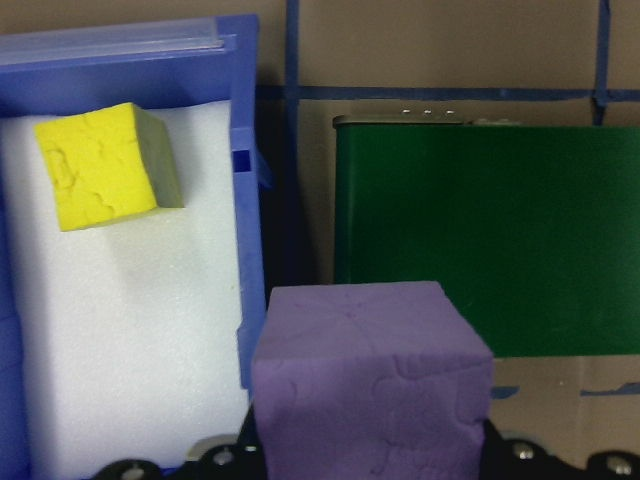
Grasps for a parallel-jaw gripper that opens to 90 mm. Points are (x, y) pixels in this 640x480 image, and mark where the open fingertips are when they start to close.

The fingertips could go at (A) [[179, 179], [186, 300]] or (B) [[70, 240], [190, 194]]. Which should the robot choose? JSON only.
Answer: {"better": "B", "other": "finger_hits_object"}

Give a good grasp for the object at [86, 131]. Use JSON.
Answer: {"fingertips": [[51, 192], [186, 165]]}

